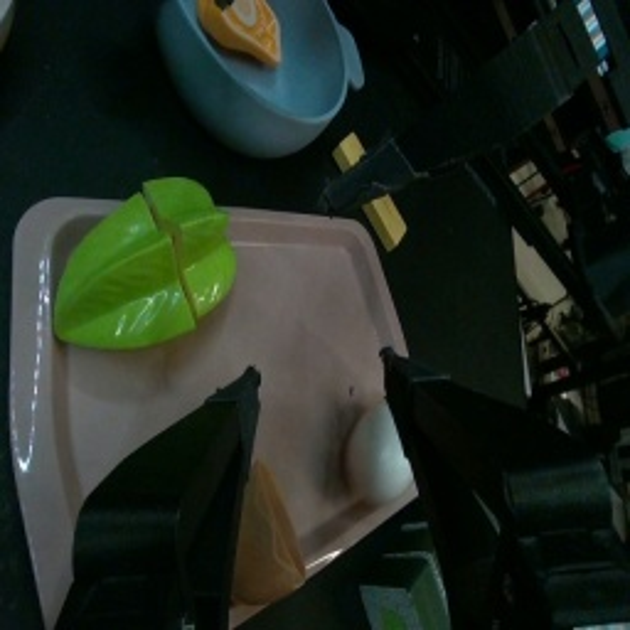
Find the distance between the spot at (262, 52) and the camera.
approximately 287mm

Find the depth of the spot at (267, 242).
approximately 259mm

Looking at this photo, what's the depth of the white egg at (372, 451)?
approximately 231mm

